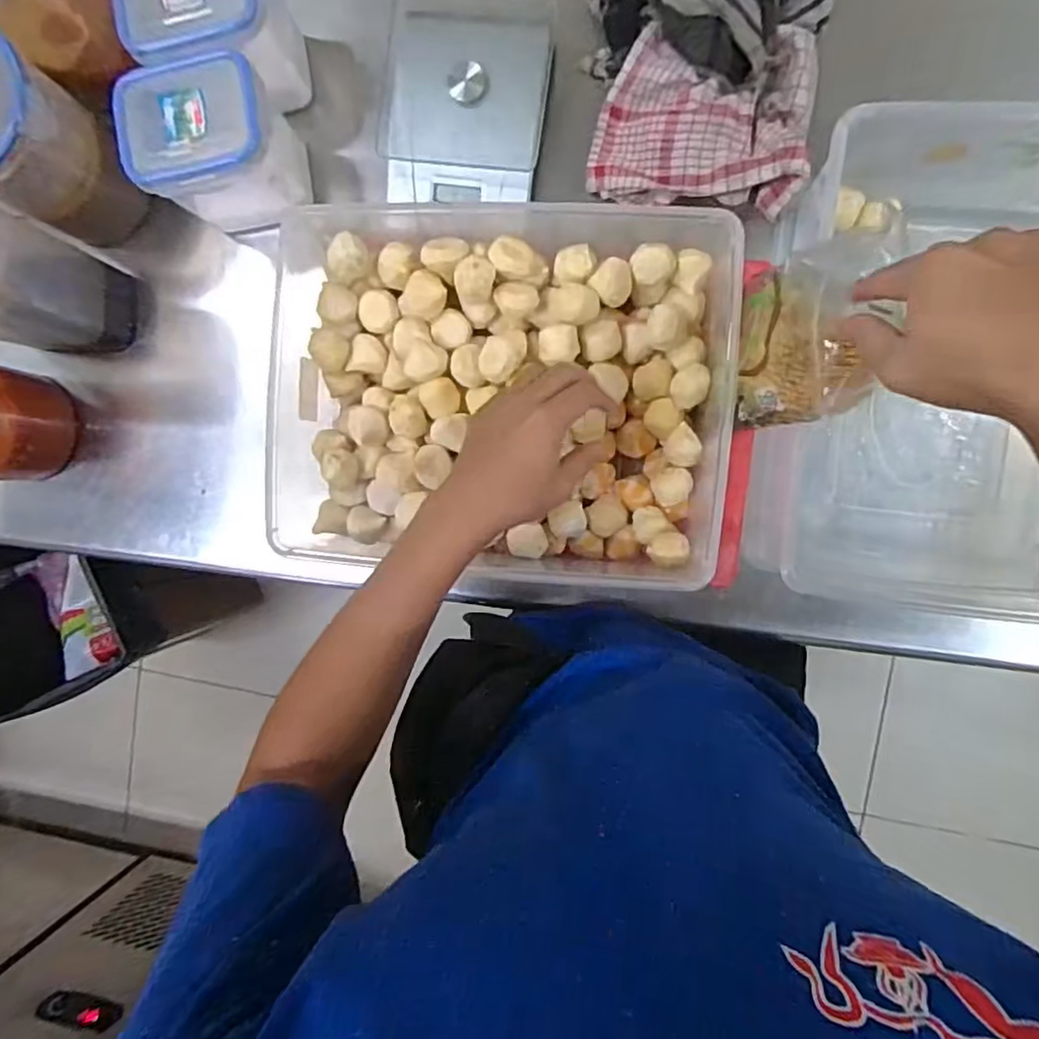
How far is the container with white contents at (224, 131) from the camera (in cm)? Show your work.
Edges: (117, 146), (304, 146)
Real size ~ 17.1 cm
Size in the image = 304 - 117 = 187 px
Focal length ~ 620 px
Distance = focal length * real size / size in the image = 620 * 17.1 / 187 = 56.7 cm
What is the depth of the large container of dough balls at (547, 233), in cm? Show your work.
Edges: (268, 397), (736, 397)
Real size ~ 39.6 cm
Size in the image = 736 - 268 = 468 px
Distance = focal length * real size / size in the image = 620 * 39.6 / 468 = 52.5 cm
